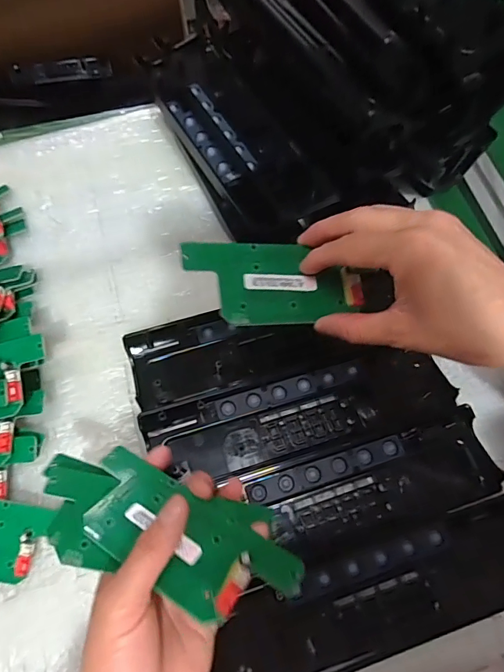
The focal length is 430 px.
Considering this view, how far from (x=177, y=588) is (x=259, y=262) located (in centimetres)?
19.1

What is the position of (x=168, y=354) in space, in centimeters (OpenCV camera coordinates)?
(-7.1, 1.6, 36.8)

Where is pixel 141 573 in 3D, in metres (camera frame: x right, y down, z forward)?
(-0.054, 0.115, 0.211)

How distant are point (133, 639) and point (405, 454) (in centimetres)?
23.1

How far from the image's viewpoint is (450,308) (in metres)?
0.221

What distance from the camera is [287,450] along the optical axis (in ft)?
1.122

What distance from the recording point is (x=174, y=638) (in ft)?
0.755

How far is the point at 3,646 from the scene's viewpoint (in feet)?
0.961

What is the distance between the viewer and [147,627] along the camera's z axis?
210mm

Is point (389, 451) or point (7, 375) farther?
point (389, 451)

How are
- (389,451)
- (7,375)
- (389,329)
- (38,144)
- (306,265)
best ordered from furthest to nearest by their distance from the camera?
(38,144)
(389,451)
(7,375)
(306,265)
(389,329)

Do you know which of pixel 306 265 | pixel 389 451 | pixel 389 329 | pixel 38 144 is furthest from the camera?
pixel 38 144

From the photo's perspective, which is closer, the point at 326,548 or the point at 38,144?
the point at 326,548

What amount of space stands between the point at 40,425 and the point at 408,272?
30.0cm

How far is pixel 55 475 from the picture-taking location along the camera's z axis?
0.876 ft

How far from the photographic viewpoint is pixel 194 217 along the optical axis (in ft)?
1.414

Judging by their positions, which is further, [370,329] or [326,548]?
[326,548]

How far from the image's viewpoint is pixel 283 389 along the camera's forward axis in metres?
0.361

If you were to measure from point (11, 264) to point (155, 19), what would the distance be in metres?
1.053

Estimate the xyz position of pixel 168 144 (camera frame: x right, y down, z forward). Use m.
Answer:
(-0.090, -0.207, 0.468)

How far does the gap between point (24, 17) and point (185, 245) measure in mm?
1191

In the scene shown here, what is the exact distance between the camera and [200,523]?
0.817 ft
